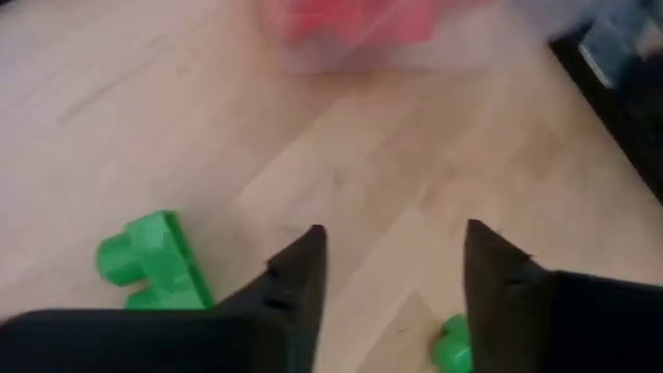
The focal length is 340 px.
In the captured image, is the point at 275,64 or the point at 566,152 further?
the point at 566,152

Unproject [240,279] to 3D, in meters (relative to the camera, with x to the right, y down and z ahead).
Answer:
(-0.060, 0.057, 0.215)

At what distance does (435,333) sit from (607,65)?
0.322 m

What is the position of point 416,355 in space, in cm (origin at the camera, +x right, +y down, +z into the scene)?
(6.3, 12.6, 25.4)

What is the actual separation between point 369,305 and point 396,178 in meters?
0.098

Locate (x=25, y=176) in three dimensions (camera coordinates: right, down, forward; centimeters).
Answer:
(-16.8, -0.7, 18.1)

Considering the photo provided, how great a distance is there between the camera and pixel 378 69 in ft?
0.888

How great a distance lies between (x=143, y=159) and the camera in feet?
0.665

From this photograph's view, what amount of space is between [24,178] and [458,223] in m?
0.293

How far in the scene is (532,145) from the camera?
326 mm

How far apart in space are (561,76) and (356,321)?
1.091 ft

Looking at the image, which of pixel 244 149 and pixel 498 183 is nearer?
pixel 244 149

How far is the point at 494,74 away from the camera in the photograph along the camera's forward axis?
1.042 ft

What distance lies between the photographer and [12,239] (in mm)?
176

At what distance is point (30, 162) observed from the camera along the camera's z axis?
0.182 meters

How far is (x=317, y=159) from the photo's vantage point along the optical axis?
244 mm

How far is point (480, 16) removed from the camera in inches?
12.55

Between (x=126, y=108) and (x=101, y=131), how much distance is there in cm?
2.0

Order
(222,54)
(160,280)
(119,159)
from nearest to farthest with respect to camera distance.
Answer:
(160,280), (119,159), (222,54)

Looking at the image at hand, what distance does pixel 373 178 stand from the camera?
0.848ft

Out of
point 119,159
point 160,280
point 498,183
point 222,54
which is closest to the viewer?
point 160,280

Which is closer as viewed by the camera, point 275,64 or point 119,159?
point 119,159

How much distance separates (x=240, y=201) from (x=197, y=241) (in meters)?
0.037
